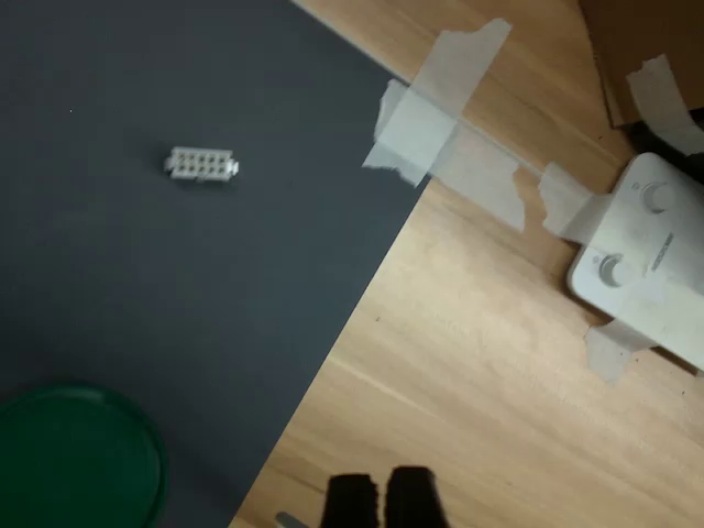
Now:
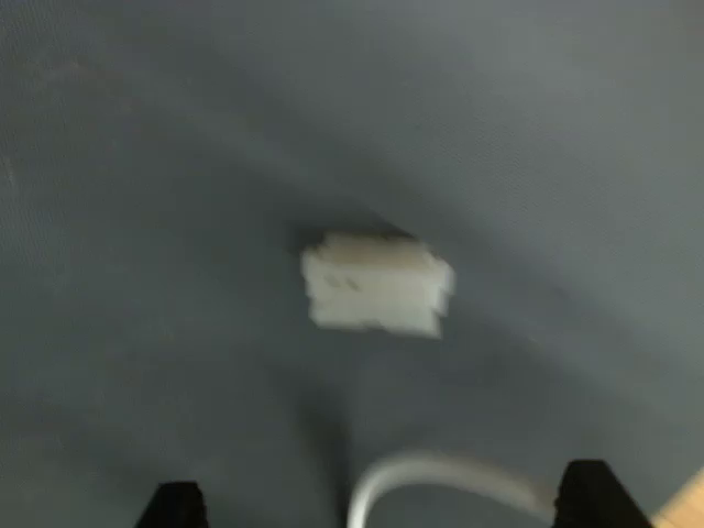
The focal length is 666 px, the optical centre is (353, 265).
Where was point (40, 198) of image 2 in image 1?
[16, 145]
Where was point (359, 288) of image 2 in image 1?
[190, 163]
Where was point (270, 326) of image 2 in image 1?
[143, 212]
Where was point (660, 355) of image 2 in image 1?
[340, 218]
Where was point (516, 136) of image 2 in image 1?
[259, 113]
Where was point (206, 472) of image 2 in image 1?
[105, 306]
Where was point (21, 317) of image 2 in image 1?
out of view
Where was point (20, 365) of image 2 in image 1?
out of view
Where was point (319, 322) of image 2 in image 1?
[170, 209]
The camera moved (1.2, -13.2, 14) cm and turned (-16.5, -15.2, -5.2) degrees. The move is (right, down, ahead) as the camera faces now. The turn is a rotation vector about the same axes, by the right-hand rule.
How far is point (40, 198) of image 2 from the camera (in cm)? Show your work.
Match in image 1: (16, 145)
Lens distortion: small
With the camera's turn undone = (16, 145) rotated by (16.5, 15.2, 5.2) degrees = (215, -72)
Shift in y = -72 − 198 = -270 px
Pixels from centre = -72 − 265 = -337 px
Depth = (focal length × move down − pixels from centre × move ahead) ÷ shift = (666 × (-13.2) − (-337) × 14) ÷ (-270) = (-8791.2 − (-4718)) ÷ (-270) = -4073.2 ÷ (-270) = 15.1 cm
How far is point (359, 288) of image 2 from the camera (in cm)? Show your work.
Match in image 1: (190, 163)
Lens distortion: small
With the camera's turn undone = (190, 163) rotated by (16.5, 15.2, 5.2) degrees = (384, -51)
Shift in y = -51 − 288 = -339 px
Pixels from centre = -51 − 265 = -316 px
Depth = (focal length × move down − pixels from centre × move ahead) ÷ shift = (666 × (-13.2) − (-316) × 14) ÷ (-339) = (-8791.2 − (-4424)) ÷ (-339) = -4367.2 ÷ (-339) = 12.9 cm
